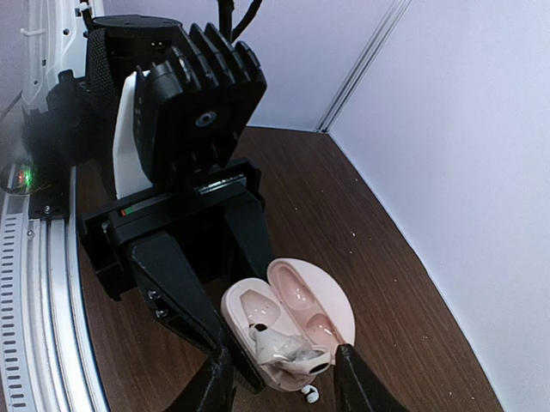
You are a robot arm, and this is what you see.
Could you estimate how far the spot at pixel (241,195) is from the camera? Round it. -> 6 inches
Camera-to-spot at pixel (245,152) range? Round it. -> 26 inches
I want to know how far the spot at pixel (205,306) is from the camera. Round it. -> 4 inches
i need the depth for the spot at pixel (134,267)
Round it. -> 4 inches
